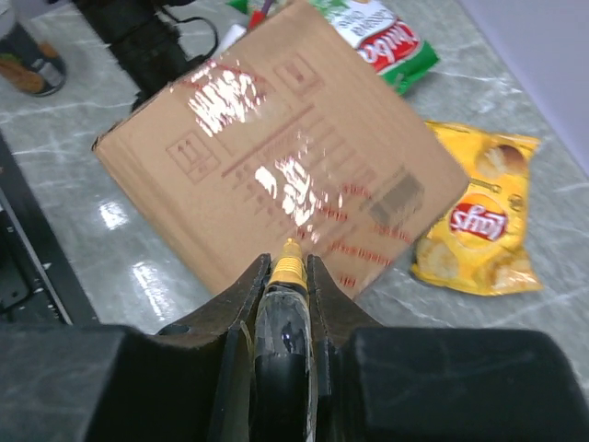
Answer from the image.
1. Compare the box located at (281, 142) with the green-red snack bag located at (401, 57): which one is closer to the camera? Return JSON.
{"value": "box"}
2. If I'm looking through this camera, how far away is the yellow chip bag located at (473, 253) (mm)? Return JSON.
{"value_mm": 492}
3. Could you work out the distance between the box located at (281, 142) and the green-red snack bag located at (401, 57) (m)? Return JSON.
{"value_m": 0.329}
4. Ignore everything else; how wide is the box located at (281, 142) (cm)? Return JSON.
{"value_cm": 17.0}
